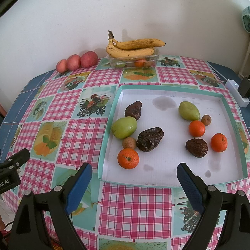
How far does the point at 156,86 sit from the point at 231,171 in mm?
271

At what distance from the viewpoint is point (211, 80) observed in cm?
31.9

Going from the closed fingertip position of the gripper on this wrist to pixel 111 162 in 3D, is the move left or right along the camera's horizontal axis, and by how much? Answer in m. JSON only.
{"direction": "left", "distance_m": 0.036}

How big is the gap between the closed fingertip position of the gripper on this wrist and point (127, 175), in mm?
84

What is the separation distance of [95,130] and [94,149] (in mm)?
49

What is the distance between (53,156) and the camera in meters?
0.24

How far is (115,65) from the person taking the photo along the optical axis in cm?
38.4

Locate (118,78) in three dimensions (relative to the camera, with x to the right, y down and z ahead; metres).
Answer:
(-0.023, -0.151, 0.360)

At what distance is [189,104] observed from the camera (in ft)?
0.73

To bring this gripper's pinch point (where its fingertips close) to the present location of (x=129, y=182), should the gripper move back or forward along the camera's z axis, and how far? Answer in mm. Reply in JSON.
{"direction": "forward", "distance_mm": 63}

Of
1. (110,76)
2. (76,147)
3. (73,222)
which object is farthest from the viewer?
(110,76)

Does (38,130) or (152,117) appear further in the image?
(38,130)

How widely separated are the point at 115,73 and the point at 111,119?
216mm

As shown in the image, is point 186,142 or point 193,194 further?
point 186,142

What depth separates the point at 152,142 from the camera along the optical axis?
0.20 meters

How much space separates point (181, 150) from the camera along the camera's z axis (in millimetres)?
206

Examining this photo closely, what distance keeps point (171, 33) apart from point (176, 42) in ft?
0.17

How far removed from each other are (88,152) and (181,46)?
0.56 metres

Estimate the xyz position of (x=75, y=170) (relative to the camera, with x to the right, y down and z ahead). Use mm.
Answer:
(-104, 91, 216)

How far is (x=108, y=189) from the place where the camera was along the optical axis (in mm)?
187

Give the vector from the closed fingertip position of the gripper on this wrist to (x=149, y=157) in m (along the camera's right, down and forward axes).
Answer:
(0.035, 0.015, 0.083)

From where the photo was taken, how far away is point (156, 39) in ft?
1.09

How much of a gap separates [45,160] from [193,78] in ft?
1.62

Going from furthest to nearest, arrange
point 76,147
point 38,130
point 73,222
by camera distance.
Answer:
point 38,130 > point 76,147 > point 73,222

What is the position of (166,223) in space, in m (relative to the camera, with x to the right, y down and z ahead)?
(0.066, 0.163, 0.135)

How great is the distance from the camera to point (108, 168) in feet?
0.68

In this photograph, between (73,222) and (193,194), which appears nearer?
(193,194)
